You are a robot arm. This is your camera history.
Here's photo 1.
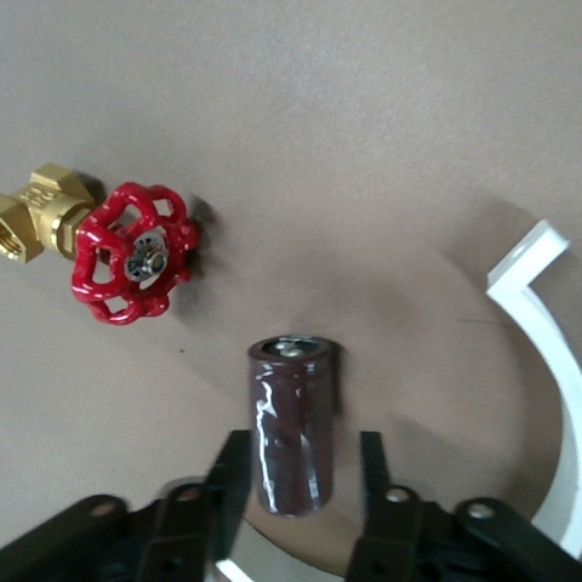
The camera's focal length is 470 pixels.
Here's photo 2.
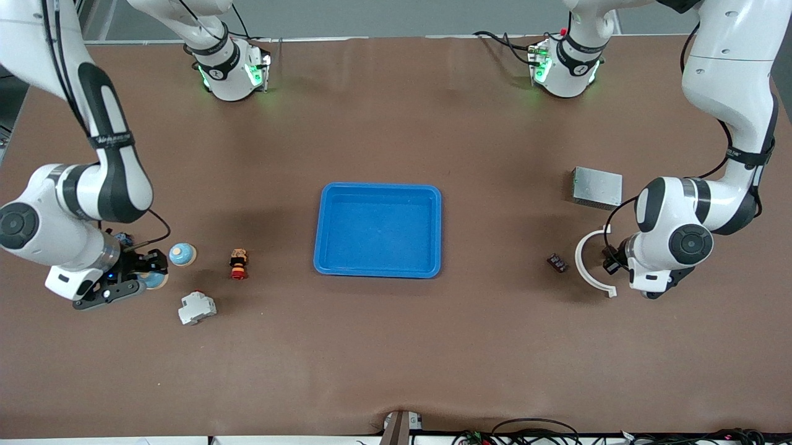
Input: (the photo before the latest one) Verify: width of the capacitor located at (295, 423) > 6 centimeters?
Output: No.
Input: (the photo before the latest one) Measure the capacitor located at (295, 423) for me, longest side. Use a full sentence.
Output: Based on the photo, the length of the capacitor located at (295, 423) is estimated at 6 centimeters.
